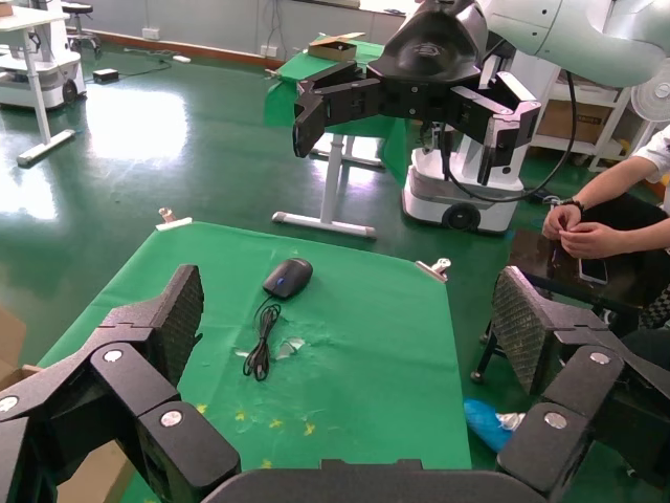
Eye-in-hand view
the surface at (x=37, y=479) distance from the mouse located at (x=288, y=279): 720 millimetres.
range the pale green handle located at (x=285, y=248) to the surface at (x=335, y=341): Not in the image.
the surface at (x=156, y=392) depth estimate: 92 millimetres.
